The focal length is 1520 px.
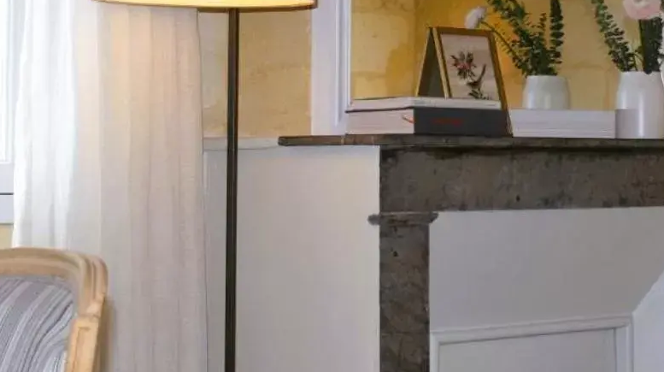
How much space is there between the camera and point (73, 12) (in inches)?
121

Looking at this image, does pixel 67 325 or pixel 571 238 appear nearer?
pixel 67 325

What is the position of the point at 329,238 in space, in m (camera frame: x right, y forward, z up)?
(0.00, 3.06, -0.10)

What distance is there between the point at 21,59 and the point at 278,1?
1.88 ft

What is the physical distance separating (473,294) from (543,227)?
21 cm

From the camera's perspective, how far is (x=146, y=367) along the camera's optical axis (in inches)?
123

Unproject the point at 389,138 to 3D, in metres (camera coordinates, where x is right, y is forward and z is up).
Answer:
(0.11, 2.90, 0.09)

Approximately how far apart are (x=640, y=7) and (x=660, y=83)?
0.20 m

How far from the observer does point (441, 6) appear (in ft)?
11.2

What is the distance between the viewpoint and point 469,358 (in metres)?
3.34

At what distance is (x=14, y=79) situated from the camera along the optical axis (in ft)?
10.9

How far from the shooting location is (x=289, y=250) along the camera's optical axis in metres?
3.18

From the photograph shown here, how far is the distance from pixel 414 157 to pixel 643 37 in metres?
1.01

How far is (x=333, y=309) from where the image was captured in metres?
3.05

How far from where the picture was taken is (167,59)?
10.3ft

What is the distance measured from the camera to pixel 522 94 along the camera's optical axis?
3.56 m

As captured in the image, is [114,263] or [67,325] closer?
[67,325]

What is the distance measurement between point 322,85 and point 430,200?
1.56ft

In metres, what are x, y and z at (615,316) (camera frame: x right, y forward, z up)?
(0.68, 3.63, -0.31)

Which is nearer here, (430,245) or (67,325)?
(67,325)

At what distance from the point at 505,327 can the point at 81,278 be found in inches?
66.7
